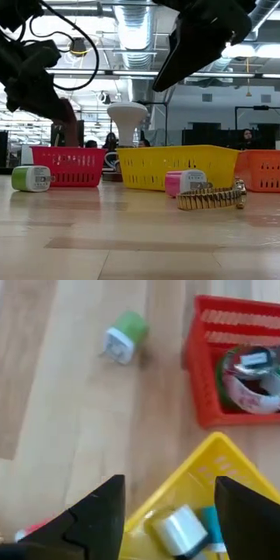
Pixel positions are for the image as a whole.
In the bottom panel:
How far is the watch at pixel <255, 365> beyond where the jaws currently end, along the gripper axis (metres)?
0.165 m
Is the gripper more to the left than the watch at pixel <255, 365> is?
yep
